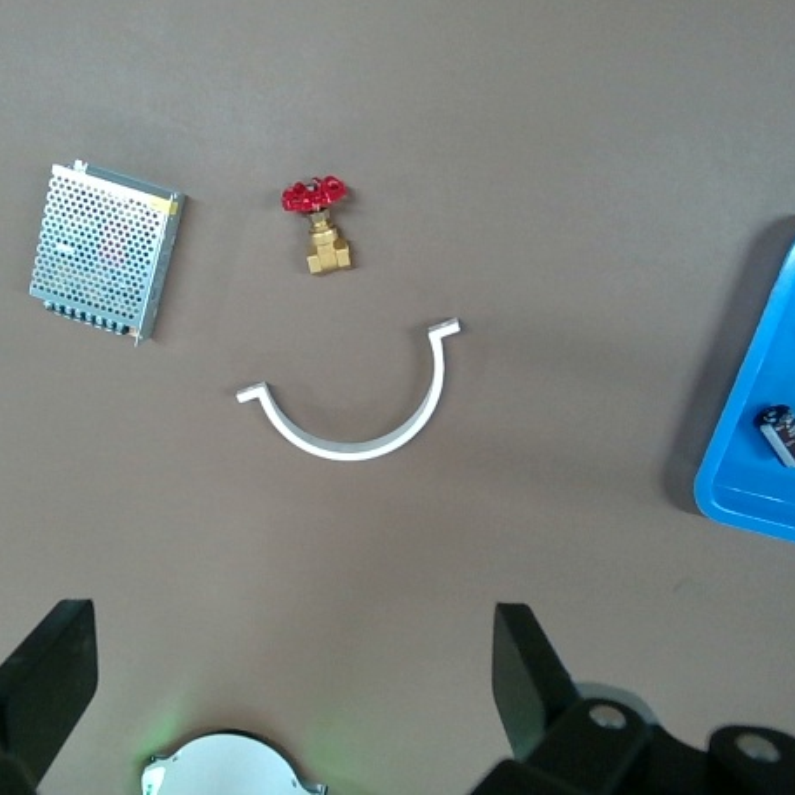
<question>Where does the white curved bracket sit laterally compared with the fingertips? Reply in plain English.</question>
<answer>The left/right displacement of the white curved bracket relative to the tool tip is 0.7 centimetres right.</answer>
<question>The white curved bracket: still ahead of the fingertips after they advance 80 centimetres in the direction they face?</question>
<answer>no</answer>
